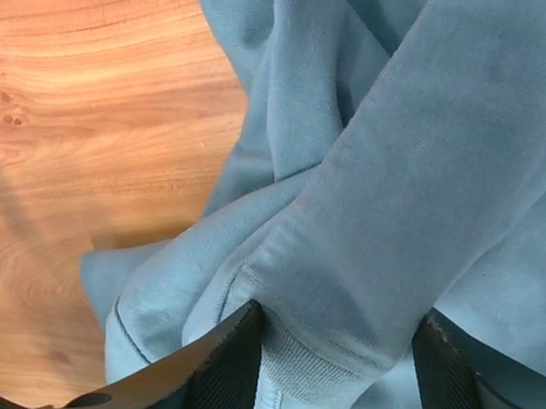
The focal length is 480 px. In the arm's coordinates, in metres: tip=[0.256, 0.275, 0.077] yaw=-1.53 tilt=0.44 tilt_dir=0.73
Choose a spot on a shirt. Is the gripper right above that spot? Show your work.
Shirt: at (507, 181)
Going straight down, the gripper lands at: (337, 318)
Gap right in the image ≈ 0.045 m
Gap up in the image ≈ 0.042 m
Image right, in the arm's axes = (cos(yaw), sin(yaw)) = (cos(-1.53), sin(-1.53)) = (0.041, -0.999)
Image up, in the arm's axes = (-sin(yaw), cos(yaw)) = (0.999, 0.041)
Move = gap right × image right + gap up × image up = 0.045 × (0.041, -0.999) + 0.042 × (0.999, 0.041) = (0.044, -0.043) m
New position = tip + move = (0.256, 0.275) + (0.044, -0.043) = (0.300, 0.232) m
Length of the move = √(0.044² + (-0.043)²) = 0.062 m
Lined up (within 0.02 m)? 0.062 ≥ 0.02, so no
